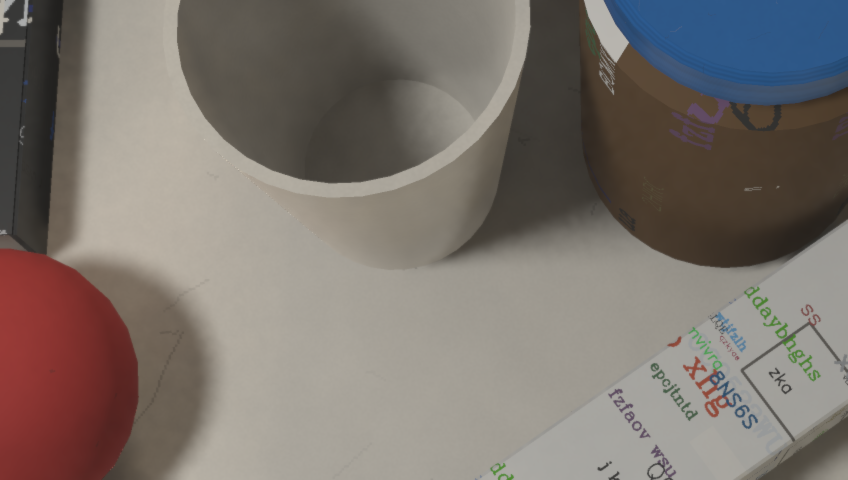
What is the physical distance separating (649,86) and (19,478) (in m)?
0.173

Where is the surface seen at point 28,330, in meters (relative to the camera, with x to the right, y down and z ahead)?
(-0.091, 0.021, 0.429)

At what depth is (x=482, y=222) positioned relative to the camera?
48.6 cm

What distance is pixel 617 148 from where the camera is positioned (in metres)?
0.422

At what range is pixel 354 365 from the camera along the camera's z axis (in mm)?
481

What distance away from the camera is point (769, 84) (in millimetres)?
349

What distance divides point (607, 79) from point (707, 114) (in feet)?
0.096

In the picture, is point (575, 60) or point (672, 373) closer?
point (672, 373)

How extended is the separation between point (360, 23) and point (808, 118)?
13.9 cm

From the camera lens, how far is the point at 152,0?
1.681 feet

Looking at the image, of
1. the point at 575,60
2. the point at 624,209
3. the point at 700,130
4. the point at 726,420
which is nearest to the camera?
the point at 700,130

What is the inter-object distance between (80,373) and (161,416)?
0.053 m

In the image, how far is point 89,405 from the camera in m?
0.434

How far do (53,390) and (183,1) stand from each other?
9.7 cm

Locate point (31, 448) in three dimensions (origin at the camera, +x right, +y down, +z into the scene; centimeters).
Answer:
(-9.0, 4.8, 42.7)

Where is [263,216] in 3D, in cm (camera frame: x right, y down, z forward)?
(-4.2, -0.6, 49.4)

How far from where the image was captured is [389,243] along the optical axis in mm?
442

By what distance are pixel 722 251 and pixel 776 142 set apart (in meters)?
0.087

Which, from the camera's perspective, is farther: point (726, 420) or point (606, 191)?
point (606, 191)

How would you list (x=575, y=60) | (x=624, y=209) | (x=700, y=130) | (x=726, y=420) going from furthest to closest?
(x=575, y=60) > (x=624, y=209) > (x=726, y=420) > (x=700, y=130)

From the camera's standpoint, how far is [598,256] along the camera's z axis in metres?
0.483

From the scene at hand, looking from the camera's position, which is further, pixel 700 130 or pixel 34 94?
pixel 34 94

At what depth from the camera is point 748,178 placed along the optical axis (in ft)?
1.303
